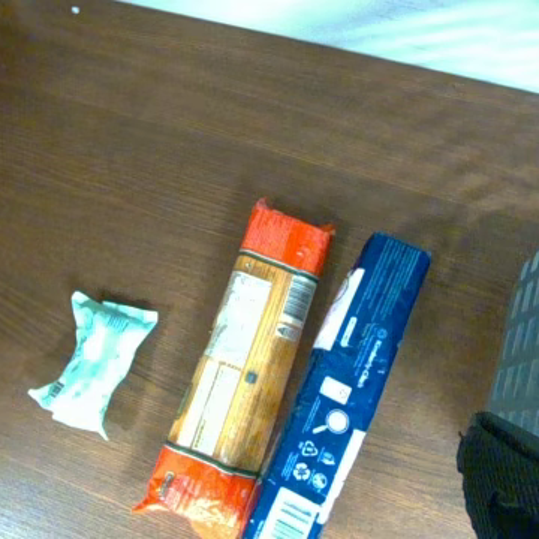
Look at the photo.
Input: True or false: from the camera, it is false that the orange pasta pack @ 216,446 is left of the pale green packet @ 116,327?
Output: true
Input: If the pale green packet @ 116,327 is tapped gently on its right side as the camera sees it, so it shifts a bit, are the orange pasta pack @ 216,446 and the pale green packet @ 116,327 further apart or closer together afterwards?
Output: further apart
